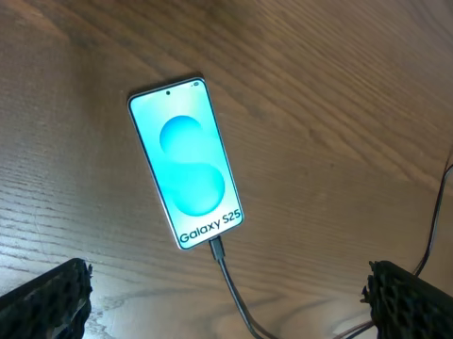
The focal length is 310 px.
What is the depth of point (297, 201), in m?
0.345
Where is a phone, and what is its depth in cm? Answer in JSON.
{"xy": [172, 108], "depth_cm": 25.7}
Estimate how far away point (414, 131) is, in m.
0.417
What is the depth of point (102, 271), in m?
0.262
